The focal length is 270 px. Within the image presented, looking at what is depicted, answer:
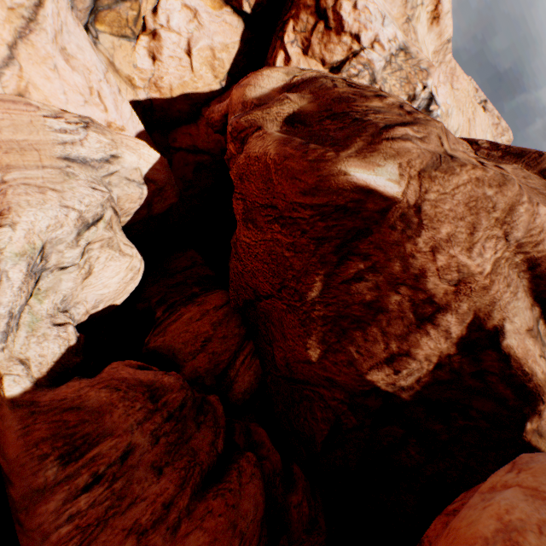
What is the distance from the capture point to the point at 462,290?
7309 millimetres

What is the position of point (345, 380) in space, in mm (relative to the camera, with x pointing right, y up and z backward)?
(2436, -3619, -9227)

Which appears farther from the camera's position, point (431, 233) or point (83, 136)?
point (83, 136)

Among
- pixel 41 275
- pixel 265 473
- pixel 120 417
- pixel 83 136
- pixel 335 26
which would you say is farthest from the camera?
pixel 335 26

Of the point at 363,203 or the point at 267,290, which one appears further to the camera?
the point at 267,290

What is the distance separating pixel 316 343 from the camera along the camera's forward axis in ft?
30.0

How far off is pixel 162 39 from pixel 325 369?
26.3 meters

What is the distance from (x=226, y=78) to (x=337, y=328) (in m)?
25.6

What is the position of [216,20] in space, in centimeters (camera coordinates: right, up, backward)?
(-461, 2057, -2220)

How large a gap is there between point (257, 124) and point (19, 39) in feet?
29.7

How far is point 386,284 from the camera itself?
7.88m

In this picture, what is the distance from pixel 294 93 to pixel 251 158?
554cm

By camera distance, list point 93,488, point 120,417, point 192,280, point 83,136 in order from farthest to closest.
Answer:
point 192,280 > point 83,136 > point 120,417 > point 93,488

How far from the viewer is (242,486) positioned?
682 centimetres

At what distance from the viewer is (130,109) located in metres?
14.6

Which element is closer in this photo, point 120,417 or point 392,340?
point 120,417

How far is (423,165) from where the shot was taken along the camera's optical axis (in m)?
7.73

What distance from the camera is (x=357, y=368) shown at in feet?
28.7

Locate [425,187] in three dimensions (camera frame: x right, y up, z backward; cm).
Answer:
(416, 234, -746)

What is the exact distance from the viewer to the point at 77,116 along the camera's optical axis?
32.8 feet

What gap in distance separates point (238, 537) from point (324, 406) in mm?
4862

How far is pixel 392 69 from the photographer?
22.7 m

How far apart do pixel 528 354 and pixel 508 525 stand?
16.8ft
